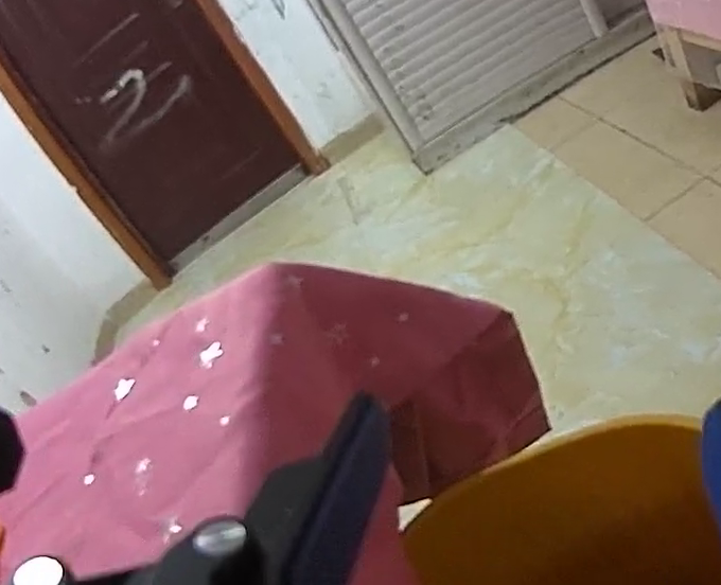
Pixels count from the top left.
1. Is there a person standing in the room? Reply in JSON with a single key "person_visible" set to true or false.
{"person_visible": false}
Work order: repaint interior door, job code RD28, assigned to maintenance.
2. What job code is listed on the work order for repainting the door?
RD28
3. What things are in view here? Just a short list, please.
Door, slatted shutter, pink star-patterned cloth, yellow-orange container, tiled floor, gripper parts
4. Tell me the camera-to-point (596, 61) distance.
1.93 m
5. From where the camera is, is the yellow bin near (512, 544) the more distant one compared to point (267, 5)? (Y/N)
N
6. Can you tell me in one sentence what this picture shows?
A tilted view of a room with a dark door, a slatted shutter and a tiled floor, seen past a gripper held over a star-patterned pink cloth.
